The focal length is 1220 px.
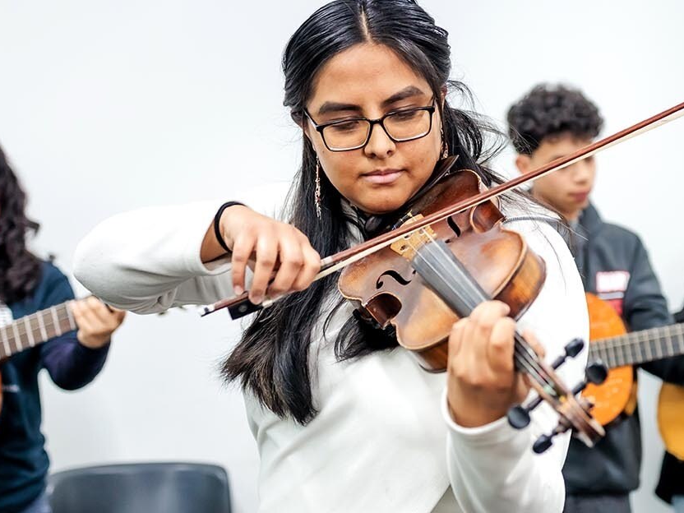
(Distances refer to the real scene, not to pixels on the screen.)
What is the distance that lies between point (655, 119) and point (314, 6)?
1.97 metres

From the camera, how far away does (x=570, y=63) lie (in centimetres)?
337

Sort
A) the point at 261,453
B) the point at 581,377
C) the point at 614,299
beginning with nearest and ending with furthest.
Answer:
the point at 581,377 < the point at 261,453 < the point at 614,299

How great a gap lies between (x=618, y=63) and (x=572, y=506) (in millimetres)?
1272

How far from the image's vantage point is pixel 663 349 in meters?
2.73

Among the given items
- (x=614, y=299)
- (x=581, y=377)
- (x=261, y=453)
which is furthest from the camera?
(x=614, y=299)

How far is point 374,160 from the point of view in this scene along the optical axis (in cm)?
132

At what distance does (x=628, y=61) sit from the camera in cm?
338

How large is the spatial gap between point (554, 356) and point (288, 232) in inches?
12.0

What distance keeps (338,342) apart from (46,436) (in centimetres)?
210

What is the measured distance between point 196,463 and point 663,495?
4.02 feet

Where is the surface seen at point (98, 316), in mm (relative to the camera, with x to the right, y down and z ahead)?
(-492, 124, 2555)

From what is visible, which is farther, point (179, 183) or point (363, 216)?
point (179, 183)

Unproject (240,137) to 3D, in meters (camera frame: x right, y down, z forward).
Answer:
(-0.26, -0.31, 3.25)

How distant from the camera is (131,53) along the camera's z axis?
3.20m

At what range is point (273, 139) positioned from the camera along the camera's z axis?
3276 millimetres

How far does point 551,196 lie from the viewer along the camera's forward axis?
2897 mm

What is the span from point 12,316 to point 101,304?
0.87ft

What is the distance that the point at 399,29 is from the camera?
1.35m

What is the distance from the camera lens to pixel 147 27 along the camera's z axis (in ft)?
10.5

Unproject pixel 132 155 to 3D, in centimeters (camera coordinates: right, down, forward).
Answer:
(-53, -26, 321)

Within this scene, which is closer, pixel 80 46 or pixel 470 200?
pixel 470 200

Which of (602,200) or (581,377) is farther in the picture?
(602,200)
